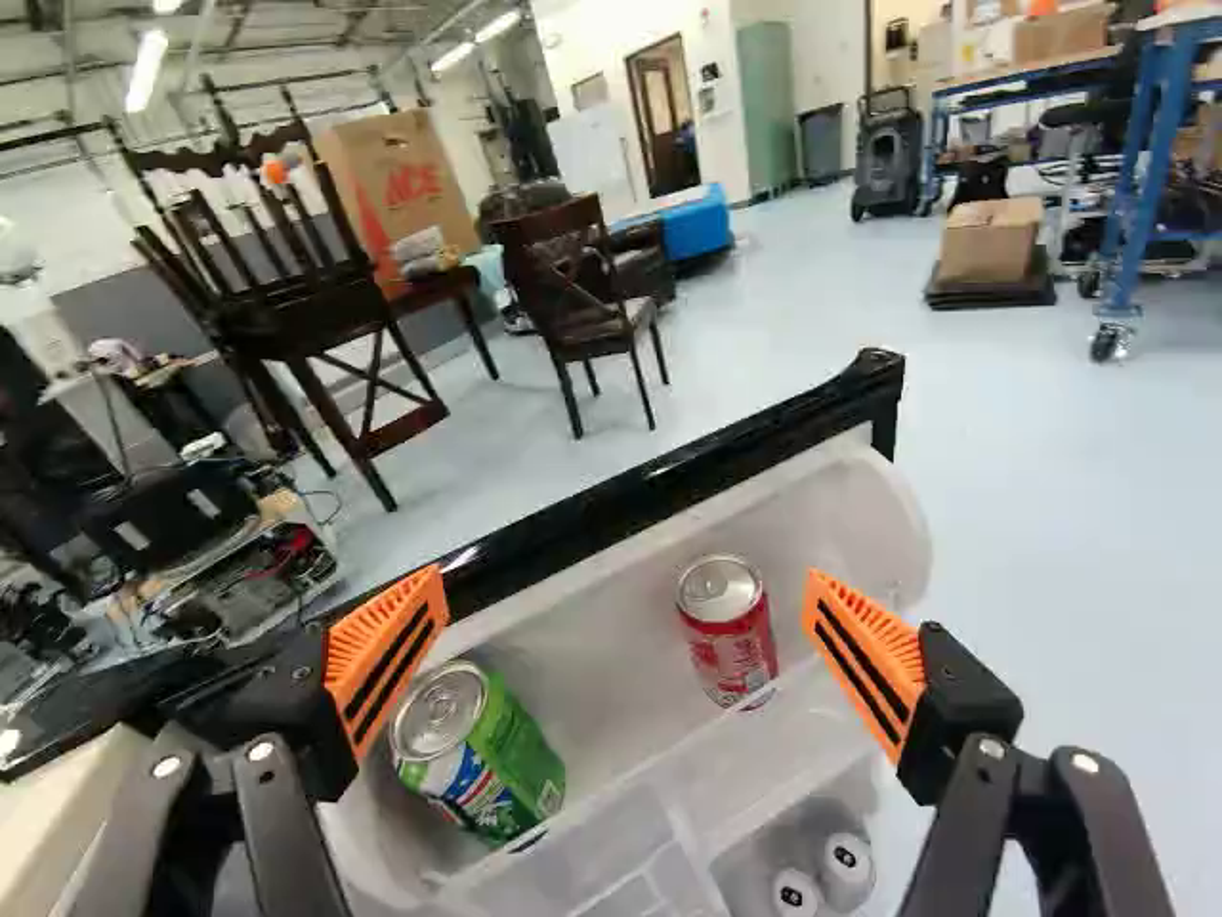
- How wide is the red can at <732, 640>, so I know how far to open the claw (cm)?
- Close to 5.1 cm.
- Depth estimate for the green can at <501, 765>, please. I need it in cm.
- That's 23.8 cm.
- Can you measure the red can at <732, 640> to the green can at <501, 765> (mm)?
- My estimate is 142 mm.
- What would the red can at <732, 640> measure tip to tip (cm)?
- Around 9.6 cm long.
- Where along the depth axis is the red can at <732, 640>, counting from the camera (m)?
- The red can at <732, 640> sits about 0.269 m away.
